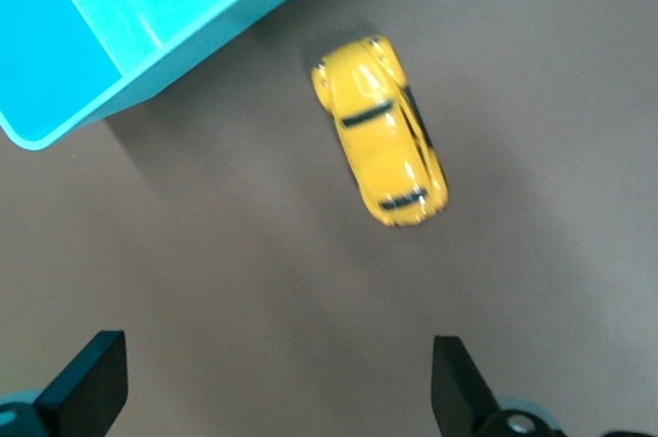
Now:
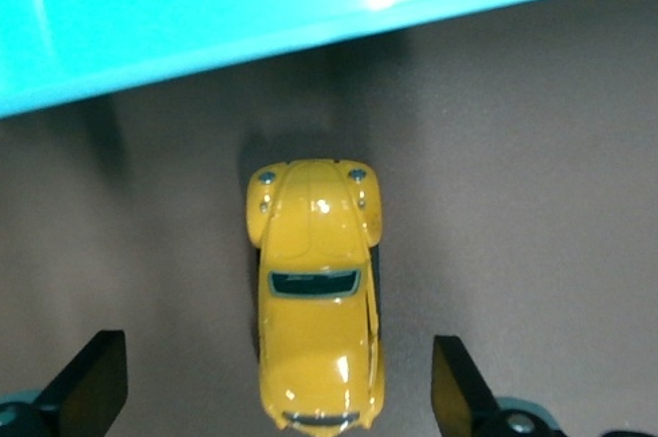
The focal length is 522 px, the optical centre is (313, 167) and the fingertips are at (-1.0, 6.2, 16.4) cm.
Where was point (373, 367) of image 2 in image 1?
[427, 159]
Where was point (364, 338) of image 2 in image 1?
[410, 139]
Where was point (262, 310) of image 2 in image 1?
[343, 143]
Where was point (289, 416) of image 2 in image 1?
[383, 205]
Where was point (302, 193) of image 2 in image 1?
[343, 65]
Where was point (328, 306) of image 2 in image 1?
[379, 125]
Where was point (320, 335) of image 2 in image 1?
[381, 144]
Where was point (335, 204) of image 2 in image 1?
[365, 64]
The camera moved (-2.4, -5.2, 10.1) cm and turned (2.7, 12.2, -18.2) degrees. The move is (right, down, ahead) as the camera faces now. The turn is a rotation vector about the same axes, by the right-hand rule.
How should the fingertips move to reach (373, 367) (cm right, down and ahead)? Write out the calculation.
Same point in image 1: (427, 159)
Lens distortion: small
Corrected for the turn = (427, 159) rotated by (-2.7, -12.2, 18.2) degrees = (309, 201)
Parallax in y = 201 - 367 = -166 px
Pixels from centre = 201 - 167 = 34 px
Depth = (focal length × move down - pixels from centre × move ahead) / parallax = (522 × (-5.2) - 34 × 10.1) / (-166) = (-2714.4 - 343.4) / (-166) = -3057.8 / (-166) = 18.4 cm
Right of the camera = (x - centre x) × depth / focal length = (373 - 313) × 18.4 / 522 = 2.1 cm
Down from the camera = (y - centre y) × depth / focal length = (367 - 167) × 18.4 / 522 = 7.0 cm
Offset = (right, down, depth) - fingertips = (2.1, 7.0, 18.4) - (-1.0, 6.2, 16.4) = (3.1, 0.8, 2.0) cm
Would closing now pinch that exact spot? no
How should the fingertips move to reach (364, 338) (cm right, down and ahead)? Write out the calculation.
Same point in image 1: (410, 139)
Lens distortion: small
Corrected for the turn = (410, 139) rotated by (-2.7, -12.2, 18.2) degrees = (299, 177)
Parallax in y = 177 - 338 = -161 px
Pixels from centre = 177 - 167 = 10 px
Depth = (focal length × move down - pixels from centre × move ahead) / parallax = (522 × (-5.2) - 10 × 10.1) / (-161) = (-2714.4 - 101) / (-161) = -2815.4 / (-161) = 17.5 cm
Right of the camera = (x - centre x) × depth / focal length = (364 - 313) × 17.5 / 522 = 1.7 cm
Down from the camera = (y - centre y) × depth / focal length = (338 - 167) × 17.5 / 522 = 5.7 cm
Offset = (right, down, depth) - fingertips = (1.7, 5.7, 17.5) - (-1.0, 6.2, 16.4) = (2.7, -0.5, 1.1) cm
Would closing now pinch that exact spot? maybe
